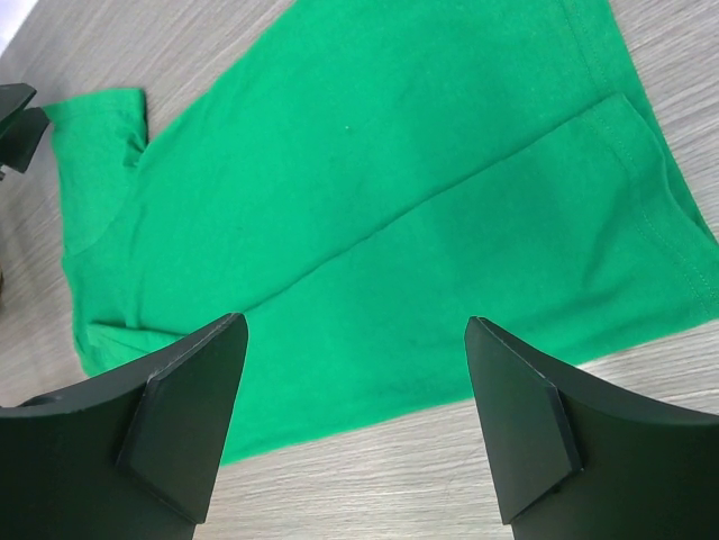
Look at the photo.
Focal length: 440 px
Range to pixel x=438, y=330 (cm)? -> Approximately 30.3 cm.
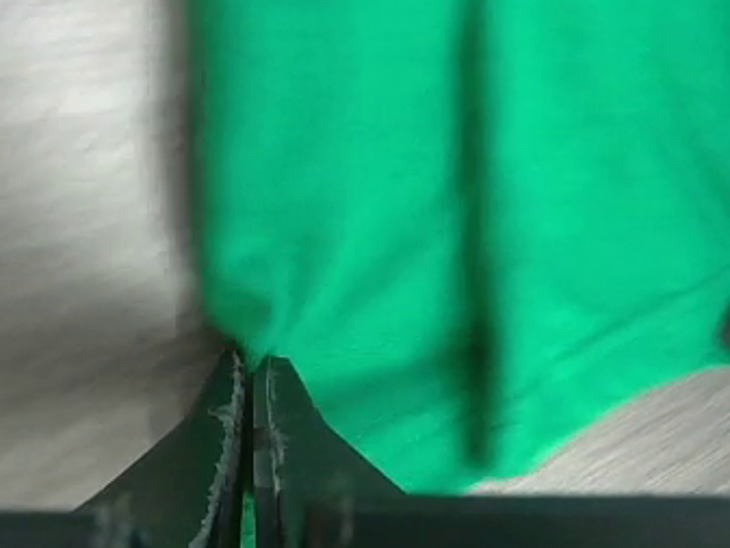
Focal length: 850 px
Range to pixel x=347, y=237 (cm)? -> Approximately 15.3 cm.
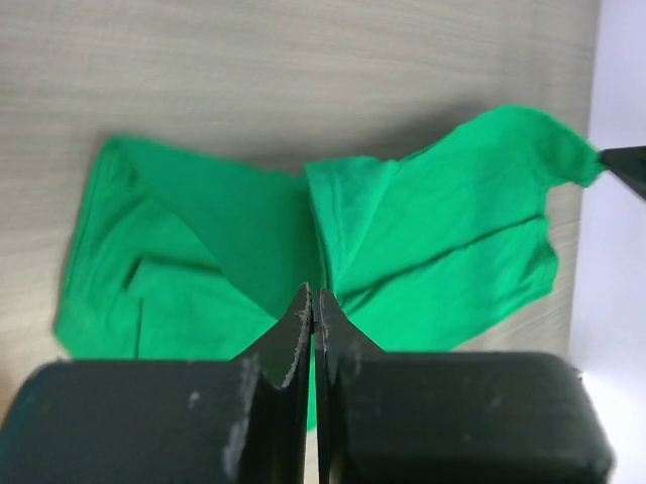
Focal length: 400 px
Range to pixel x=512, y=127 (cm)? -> Approximately 47.7 cm.
